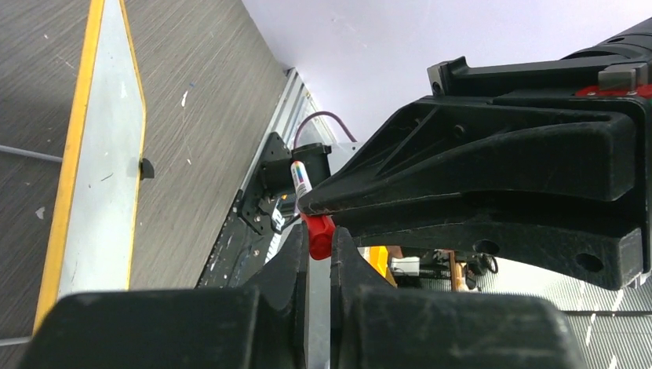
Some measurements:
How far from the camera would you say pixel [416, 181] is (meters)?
About 0.131 meters from the camera.
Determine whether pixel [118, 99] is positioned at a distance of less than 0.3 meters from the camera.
yes
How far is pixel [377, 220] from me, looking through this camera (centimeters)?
15.3 centimeters.
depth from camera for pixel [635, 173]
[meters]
It's about 0.096 meters away.
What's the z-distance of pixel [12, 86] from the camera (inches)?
11.5 inches.
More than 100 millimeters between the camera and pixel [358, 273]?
no
